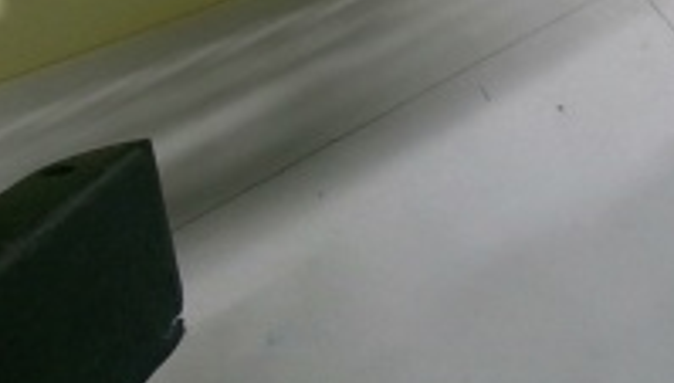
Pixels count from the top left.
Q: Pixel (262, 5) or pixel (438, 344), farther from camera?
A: pixel (262, 5)
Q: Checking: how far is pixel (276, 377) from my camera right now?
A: 11.8 centimetres
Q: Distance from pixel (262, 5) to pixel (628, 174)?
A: 7.5 centimetres
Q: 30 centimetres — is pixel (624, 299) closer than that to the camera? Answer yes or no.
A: yes
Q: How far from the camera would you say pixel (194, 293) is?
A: 12.4 centimetres
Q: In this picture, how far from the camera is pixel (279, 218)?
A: 12.8 centimetres
